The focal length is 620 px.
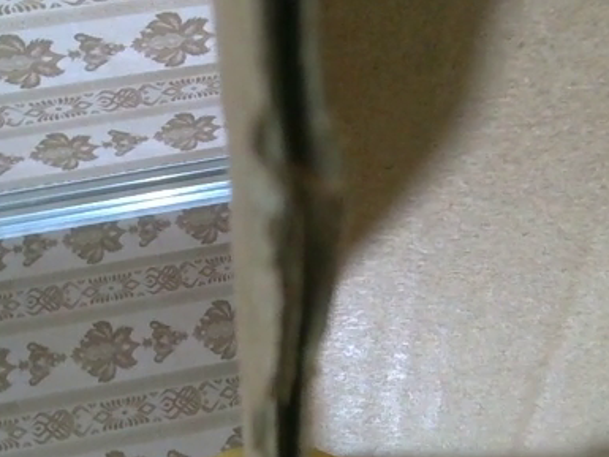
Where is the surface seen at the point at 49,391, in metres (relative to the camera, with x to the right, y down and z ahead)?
(-0.273, 0.174, 0.638)

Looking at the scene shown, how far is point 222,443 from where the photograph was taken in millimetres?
630

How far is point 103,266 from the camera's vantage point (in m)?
0.70

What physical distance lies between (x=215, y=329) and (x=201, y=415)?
0.09 meters

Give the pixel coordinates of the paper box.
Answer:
(544, 263)

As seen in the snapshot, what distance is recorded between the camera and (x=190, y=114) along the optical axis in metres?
0.65

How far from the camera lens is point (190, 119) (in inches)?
26.01

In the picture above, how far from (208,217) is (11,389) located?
29.0 centimetres

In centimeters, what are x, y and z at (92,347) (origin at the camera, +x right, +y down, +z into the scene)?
(-23.3, 13.0, 66.1)

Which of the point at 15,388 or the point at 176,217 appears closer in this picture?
the point at 15,388

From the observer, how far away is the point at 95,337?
0.67 metres

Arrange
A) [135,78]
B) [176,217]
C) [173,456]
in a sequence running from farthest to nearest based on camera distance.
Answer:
[176,217], [173,456], [135,78]

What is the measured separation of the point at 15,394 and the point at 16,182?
0.774 feet

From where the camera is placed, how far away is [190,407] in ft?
2.11

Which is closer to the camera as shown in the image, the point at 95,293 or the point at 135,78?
the point at 135,78

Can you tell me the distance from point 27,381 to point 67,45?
14.01 inches

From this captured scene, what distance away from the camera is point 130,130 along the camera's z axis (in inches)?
25.68

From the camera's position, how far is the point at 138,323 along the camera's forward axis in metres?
0.68
